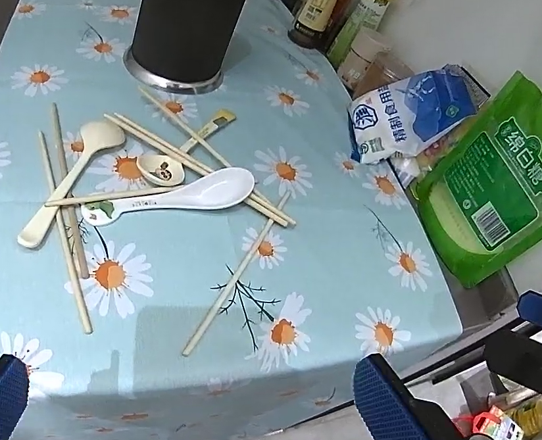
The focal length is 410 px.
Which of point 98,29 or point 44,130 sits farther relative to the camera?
point 98,29

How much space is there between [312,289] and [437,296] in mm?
155

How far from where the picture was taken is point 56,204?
27.1 centimetres

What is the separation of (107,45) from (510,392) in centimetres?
173.8

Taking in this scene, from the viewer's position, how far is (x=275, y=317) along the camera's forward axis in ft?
1.000

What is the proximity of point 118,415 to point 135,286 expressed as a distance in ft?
0.349

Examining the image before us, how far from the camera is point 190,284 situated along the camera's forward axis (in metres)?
0.291

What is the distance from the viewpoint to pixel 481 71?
1.438 ft

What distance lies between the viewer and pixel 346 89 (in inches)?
22.83

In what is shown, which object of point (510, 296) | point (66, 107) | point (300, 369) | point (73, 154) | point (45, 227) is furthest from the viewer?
point (510, 296)

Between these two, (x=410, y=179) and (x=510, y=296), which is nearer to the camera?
(x=510, y=296)

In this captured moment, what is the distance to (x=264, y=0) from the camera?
27.72 inches

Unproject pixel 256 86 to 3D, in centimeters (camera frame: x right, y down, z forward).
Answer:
(-1.3, -16.6, 48.8)

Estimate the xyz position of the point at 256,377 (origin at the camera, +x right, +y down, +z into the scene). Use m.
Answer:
(-0.007, 0.111, 0.272)

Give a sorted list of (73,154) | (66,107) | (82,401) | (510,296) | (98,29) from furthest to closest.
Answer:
(98,29) → (510,296) → (66,107) → (73,154) → (82,401)

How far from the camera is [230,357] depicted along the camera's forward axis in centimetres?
27.0

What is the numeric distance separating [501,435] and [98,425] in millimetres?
1545

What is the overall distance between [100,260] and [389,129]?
372mm

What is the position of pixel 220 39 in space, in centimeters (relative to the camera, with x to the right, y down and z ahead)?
(-4.7, -19.2, 40.0)

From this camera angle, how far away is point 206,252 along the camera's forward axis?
0.314m

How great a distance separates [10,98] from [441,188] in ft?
1.551

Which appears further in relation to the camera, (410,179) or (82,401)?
(410,179)

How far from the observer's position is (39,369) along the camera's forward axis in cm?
20.9
